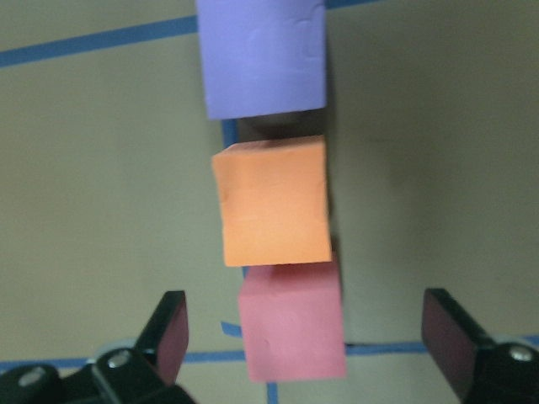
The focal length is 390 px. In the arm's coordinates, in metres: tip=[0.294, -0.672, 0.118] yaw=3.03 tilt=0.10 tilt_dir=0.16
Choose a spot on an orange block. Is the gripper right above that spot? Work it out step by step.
Orange block: at (272, 181)
Spot straight below the gripper: (308, 258)
Gap right in the image ≈ -0.018 m
Gap up in the image ≈ 0.039 m
Image right, in the arm's axes = (cos(yaw), sin(yaw)) = (cos(3.03), sin(3.03)) = (-0.994, 0.111)
Image up, in the arm's axes = (-sin(yaw), cos(yaw)) = (-0.111, -0.994)
Move = gap right × image right + gap up × image up = -0.018 × (-0.994, 0.111) + 0.039 × (-0.111, -0.994) = (0.014, -0.041) m
Target = tip + move = (0.294, -0.672) + (0.014, -0.041) = (0.308, -0.713) m
Length of the move = √(0.014² + (-0.041)²) = 0.043 m
Lined up (within 0.02 m)? 0.043 ≥ 0.02, so no
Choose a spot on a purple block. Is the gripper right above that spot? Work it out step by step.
Purple block: at (263, 46)
Spot straight below the gripper: (308, 258)
Gap right in the image ≈ -0.023 m
Gap up in the image ≈ 0.103 m
Image right, in the arm's axes = (cos(yaw), sin(yaw)) = (cos(3.03), sin(3.03)) = (-0.994, 0.111)
Image up, in the arm's axes = (-sin(yaw), cos(yaw)) = (-0.111, -0.994)
Move = gap right × image right + gap up × image up = -0.023 × (-0.994, 0.111) + 0.103 × (-0.111, -0.994) = (0.011, -0.105) m
Target = tip + move = (0.294, -0.672) + (0.011, -0.105) = (0.305, -0.777) m
Length of the move = √(0.011² + (-0.105)²) = 0.106 m
Lined up (within 0.02 m)? 0.106 ≥ 0.02, so no
